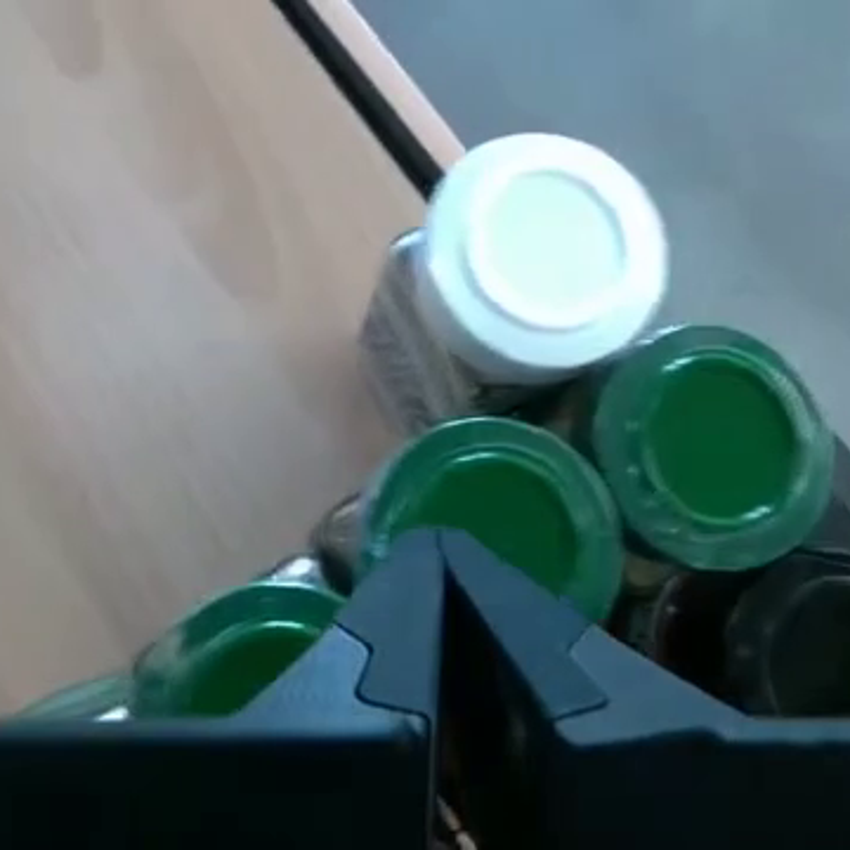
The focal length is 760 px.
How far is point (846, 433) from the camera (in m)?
1.17
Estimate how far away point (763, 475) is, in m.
0.13
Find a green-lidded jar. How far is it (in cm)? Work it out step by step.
Pixel: (711, 440)
Edge pixels: (657, 335), (770, 561)
Span in the image = sqrt((770 - 657)**2 + (561 - 335)**2) = 253 px
Real span ~ 4.4 cm
Distance = focal length * real span / span in the image = 760 * 4.4 / 253 = 13.2 cm
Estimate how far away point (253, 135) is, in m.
0.25
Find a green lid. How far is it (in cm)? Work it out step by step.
Pixel: (489, 480)
Edge pixels: (373, 483), (618, 533)
Span in the image = sqrt((618 - 373)**2 + (533 - 483)**2) = 250 px
Real span ~ 4.3 cm
Distance = focal length * real span / span in the image = 760 * 4.3 / 250 = 13.1 cm
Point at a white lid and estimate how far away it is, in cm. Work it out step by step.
Pixel: (544, 270)
Edge pixels: (541, 135), (541, 378)
Span in the image = 378 - 135 = 243 px
Real span ~ 4.6 cm
Distance = focal length * real span / span in the image = 760 * 4.6 / 243 = 14.4 cm
